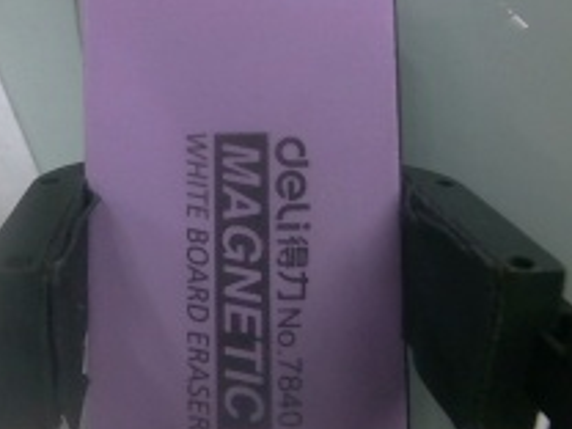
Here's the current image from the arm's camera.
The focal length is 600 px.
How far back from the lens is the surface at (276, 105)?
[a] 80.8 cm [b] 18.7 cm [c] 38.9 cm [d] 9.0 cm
d

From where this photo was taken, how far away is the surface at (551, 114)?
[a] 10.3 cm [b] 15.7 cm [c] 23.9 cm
a

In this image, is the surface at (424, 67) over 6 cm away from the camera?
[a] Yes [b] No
a

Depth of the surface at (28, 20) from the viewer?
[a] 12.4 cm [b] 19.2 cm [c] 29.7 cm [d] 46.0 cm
b

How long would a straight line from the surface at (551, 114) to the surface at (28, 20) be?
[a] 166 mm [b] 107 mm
a

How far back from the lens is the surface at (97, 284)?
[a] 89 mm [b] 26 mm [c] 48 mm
a

